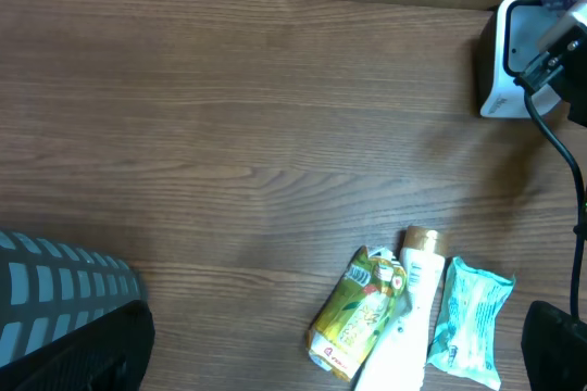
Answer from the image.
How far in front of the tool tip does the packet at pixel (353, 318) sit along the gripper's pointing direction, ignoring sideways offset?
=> 0.199 m.
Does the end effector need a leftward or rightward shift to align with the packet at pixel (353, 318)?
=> Right.
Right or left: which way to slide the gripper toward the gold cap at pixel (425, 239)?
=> Right.
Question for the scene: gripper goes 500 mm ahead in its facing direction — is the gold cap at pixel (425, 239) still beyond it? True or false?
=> False.
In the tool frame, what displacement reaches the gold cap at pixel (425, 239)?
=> Right by 0.099 m, down by 0.134 m, forward by 0.246 m.
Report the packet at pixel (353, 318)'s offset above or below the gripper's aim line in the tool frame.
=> Down by 0.200 m.
